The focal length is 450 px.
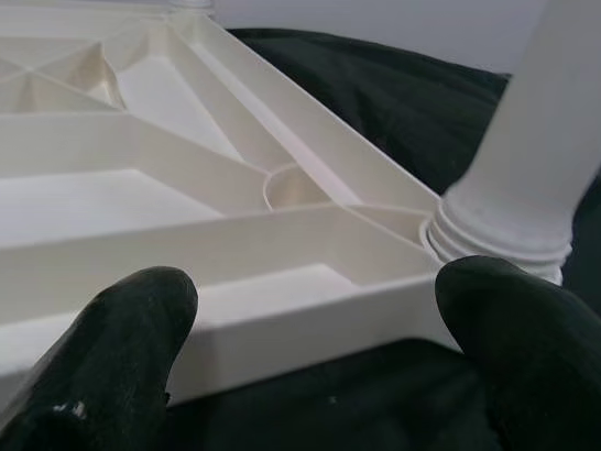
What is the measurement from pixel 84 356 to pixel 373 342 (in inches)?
4.18

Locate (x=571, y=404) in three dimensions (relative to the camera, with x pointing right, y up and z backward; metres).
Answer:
(0.038, -0.025, -0.064)

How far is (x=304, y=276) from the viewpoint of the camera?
0.555 ft

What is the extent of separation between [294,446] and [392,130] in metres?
0.28

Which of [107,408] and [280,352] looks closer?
[107,408]

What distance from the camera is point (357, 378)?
141 millimetres

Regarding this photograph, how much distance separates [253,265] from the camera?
161 millimetres

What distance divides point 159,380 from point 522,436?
0.196ft

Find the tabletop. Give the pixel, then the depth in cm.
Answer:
(150, 196), 19.7 cm

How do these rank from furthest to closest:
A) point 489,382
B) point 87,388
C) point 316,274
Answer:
point 316,274, point 489,382, point 87,388

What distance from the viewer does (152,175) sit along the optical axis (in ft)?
0.68

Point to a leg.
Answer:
(545, 141)

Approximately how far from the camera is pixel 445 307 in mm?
98

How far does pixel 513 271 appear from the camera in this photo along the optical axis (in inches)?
3.47

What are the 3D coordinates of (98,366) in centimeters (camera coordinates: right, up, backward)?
(-2.9, -2.0, -6.1)

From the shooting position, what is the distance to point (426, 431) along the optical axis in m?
0.13

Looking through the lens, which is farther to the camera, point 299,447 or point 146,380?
point 299,447

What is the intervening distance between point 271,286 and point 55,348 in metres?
0.10

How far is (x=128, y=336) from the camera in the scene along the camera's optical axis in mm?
68
